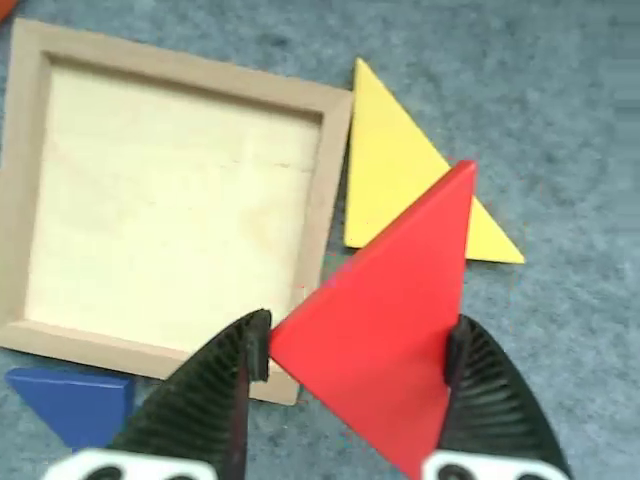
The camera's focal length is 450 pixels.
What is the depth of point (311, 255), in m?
0.17
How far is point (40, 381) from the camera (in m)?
0.17
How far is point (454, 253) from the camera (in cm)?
11.3
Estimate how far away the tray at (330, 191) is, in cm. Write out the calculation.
Real size ≈ 12.0 cm
Edge pixels: (123, 371), (186, 54)
Apparent size = √((186 - 123)² + (371 - 54)²) = 323 px
Depth = focal length × real size / apparent size = 450 × 12.0 / 323 = 16.7 cm
